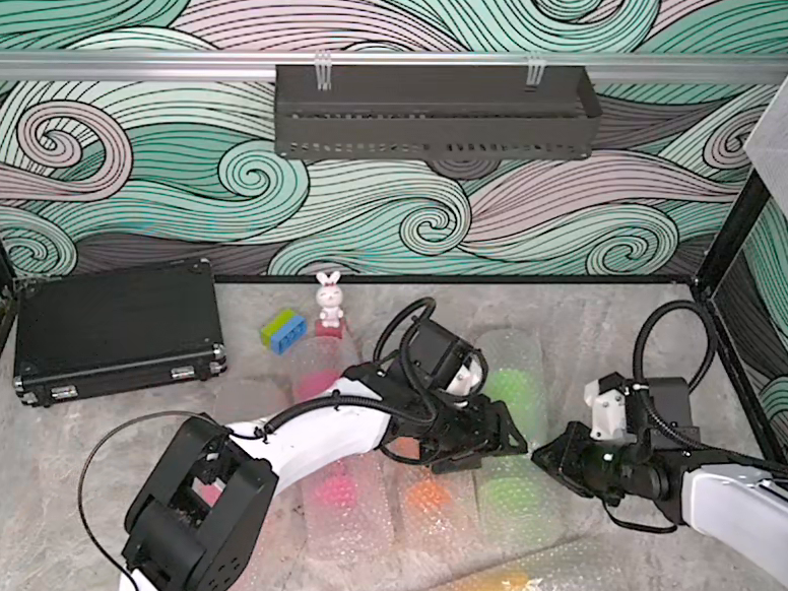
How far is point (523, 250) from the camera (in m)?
1.233
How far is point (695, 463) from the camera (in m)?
0.670
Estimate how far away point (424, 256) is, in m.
1.251
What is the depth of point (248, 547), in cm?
58.9
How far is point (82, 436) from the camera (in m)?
1.038
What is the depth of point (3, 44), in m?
0.963
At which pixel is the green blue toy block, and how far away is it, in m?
(281, 333), 1.148 m
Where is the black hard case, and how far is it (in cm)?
(161, 318), 121.9 cm
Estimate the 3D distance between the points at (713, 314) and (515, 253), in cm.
35.9
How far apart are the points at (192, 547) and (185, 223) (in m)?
0.769
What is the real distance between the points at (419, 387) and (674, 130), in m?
0.622
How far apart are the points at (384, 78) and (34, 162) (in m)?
0.544
